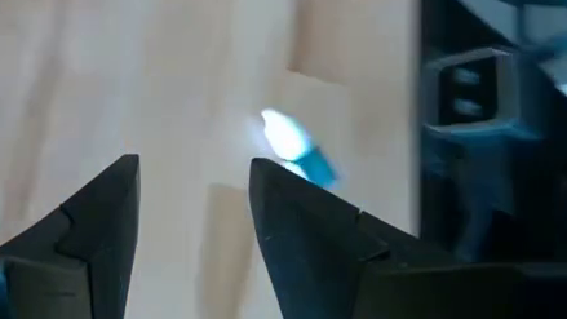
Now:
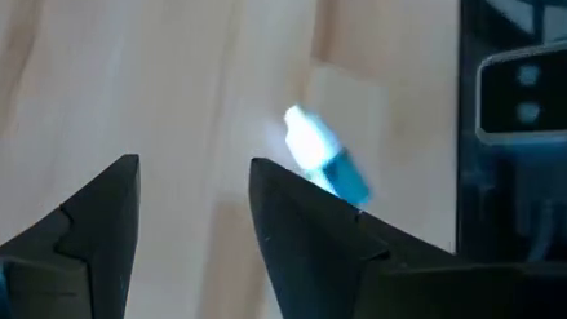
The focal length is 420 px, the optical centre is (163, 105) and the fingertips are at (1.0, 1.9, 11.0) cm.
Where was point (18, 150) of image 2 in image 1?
[54, 148]
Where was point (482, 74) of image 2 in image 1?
[432, 77]
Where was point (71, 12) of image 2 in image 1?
[91, 35]
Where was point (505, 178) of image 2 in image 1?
[454, 164]
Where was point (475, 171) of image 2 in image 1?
[430, 159]
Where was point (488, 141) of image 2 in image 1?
[440, 133]
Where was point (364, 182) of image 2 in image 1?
[334, 170]
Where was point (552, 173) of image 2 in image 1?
[488, 157]
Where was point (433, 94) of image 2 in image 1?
[389, 97]
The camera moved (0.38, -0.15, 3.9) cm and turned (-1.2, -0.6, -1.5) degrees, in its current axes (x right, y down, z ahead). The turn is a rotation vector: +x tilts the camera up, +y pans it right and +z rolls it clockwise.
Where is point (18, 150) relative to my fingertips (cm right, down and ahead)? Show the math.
Match in image 1: (54, 148)
Lens distortion: small
Corrected for the turn = (54, 148) rotated by (1.2, 0.6, 1.5) degrees = (58, 136)
Shift in x = 58 - 18 = 40 px
Pixels from centre = 58 - 163 = -105 px
Depth = (focal length * move right - pixels from centre * move ahead) / shift = (420 * 0.38 - (-105) * 3.9) / 40 = (159.6 - (-409.5)) / 40 = 569.1 / 40 = 14.2 cm
Right of the camera = (x - centre x) * depth / focal length = (18 - 163) * 14.2 / 420 = -4.9 cm
Down from the camera = (y - centre y) * depth / focal length = (150 - 105) * 14.2 / 420 = 1.5 cm
From the fingertips = (right, down, depth) - fingertips = (-4.9, 1.5, 14.2) - (1.0, 1.9, 11.0) = (-5.9, -0.4, 3.2) cm
Between the fingers? no
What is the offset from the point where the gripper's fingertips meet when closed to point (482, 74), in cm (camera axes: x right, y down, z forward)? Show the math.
Match in image 1: (432, 77)
Lens distortion: small
Corrected for the turn = (432, 77) rotated by (1.2, 0.6, 1.5) degrees = (439, 75)
Shift in x = 439 - 482 = -43 px
Pixels from centre = 439 - 163 = 276 px
Depth = (focal length * move right - pixels from centre * move ahead) / shift = (420 * 0.38 - 276 * 3.9) / (-43) = (159.6 - 1076.4) / (-43) = -916.8 / (-43) = 21.3 cm
Right of the camera ~ 16.4 cm
Down from the camera ~ -1.6 cm
From the fingertips = (right, down, depth) - fingertips = (16.4, -1.6, 21.3) - (1.0, 1.9, 11.0) = (15.4, -3.5, 10.3) cm
Between the fingers? no
